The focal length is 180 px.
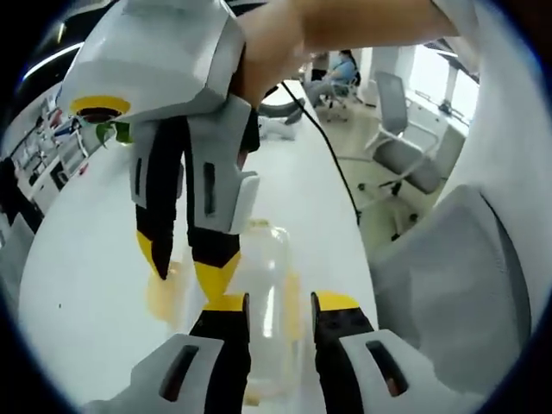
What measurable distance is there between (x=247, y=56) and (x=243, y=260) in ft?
0.751

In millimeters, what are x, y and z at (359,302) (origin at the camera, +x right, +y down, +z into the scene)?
(100, 121, 197)

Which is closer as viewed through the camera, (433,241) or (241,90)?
(241,90)

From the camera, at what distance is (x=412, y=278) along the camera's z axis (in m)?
0.173

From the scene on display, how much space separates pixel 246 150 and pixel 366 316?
0.228m

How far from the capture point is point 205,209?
87 millimetres

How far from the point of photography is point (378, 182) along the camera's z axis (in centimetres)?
153.5

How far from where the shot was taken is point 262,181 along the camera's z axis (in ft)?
1.159

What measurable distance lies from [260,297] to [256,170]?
259 millimetres

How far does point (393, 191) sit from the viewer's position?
4.239ft

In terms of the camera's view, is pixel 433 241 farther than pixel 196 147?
Yes

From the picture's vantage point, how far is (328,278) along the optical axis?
0.223 metres

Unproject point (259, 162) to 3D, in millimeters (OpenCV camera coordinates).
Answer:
(-49, -100, 398)

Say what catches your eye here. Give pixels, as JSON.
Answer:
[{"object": "yellow latch", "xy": [164, 289]}, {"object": "black cable", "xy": [336, 164]}, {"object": "white tabletop", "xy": [86, 285]}]

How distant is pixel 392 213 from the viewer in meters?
1.293

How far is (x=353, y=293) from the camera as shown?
0.675 feet

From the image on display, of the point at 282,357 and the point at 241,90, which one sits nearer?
the point at 241,90

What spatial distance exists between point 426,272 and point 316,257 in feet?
0.498
